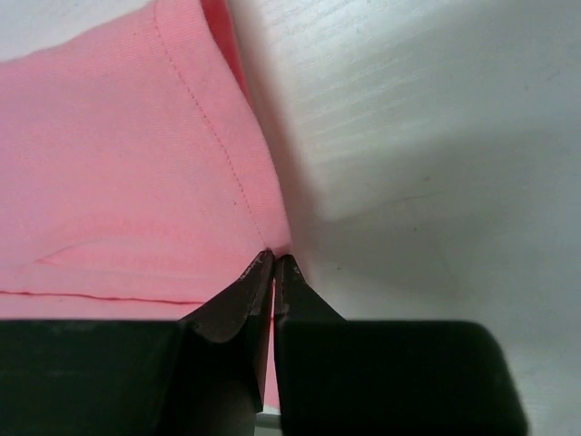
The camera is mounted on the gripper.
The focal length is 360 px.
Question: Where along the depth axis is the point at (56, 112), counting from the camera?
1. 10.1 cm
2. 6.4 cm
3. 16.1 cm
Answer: 3.

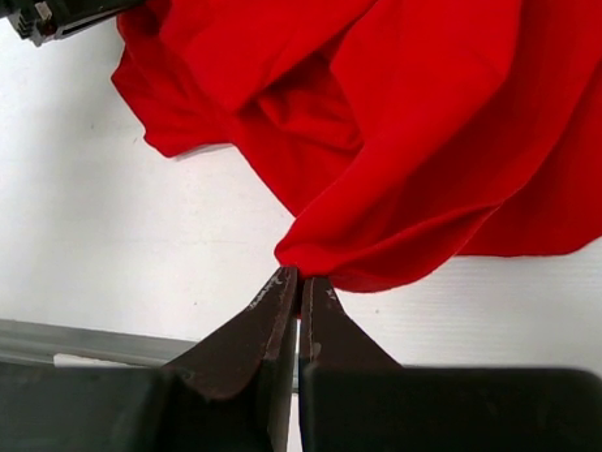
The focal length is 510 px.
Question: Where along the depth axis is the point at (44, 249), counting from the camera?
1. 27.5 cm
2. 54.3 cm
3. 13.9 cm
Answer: 2.

